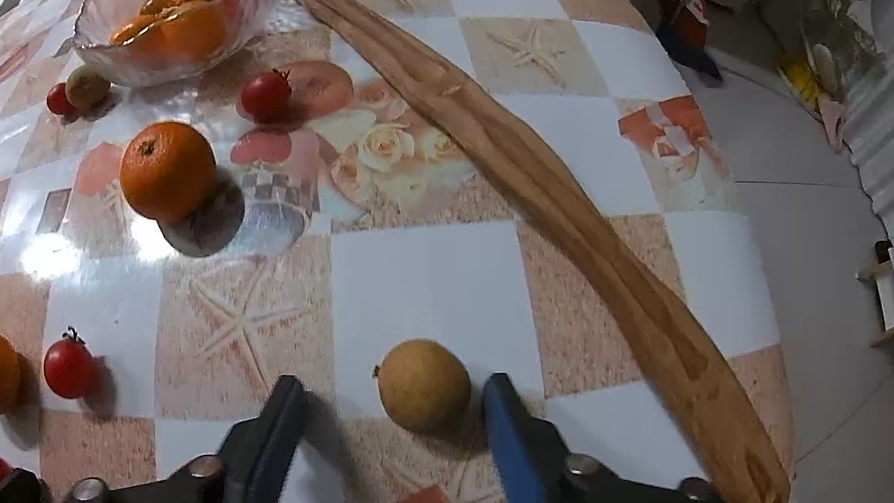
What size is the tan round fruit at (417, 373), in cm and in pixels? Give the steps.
Physical span ~ 2.5 cm
Edges: (402, 342), (442, 425)
Apparent span = sqrt((442 - 402)**2 + (425 - 342)**2) = 92 px
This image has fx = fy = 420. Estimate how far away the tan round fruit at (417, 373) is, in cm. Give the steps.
Depth = focal length * physical span / apparent span = 420 * 2.5 / 92 = 11.4 cm
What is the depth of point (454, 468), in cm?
11.7
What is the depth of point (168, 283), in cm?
13.9
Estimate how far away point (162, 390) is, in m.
0.126
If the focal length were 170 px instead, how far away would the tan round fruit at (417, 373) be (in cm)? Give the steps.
Depth = focal length * physical span / apparent span = 170 * 2.5 / 92 = 4.6 cm
